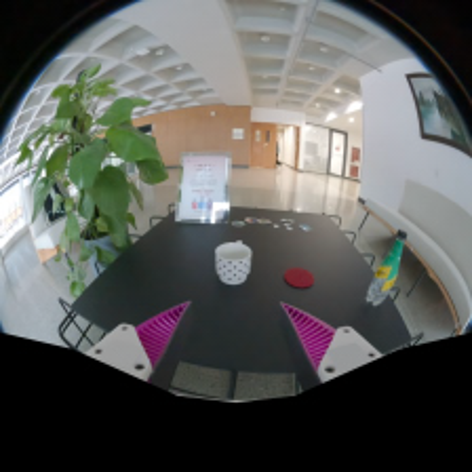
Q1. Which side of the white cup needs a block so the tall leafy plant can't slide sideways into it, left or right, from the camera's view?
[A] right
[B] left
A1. [B] left

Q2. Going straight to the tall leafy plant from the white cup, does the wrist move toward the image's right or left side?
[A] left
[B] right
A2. [A] left

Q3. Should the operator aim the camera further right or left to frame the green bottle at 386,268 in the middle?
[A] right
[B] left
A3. [A] right

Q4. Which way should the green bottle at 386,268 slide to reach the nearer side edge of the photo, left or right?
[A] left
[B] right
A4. [B] right

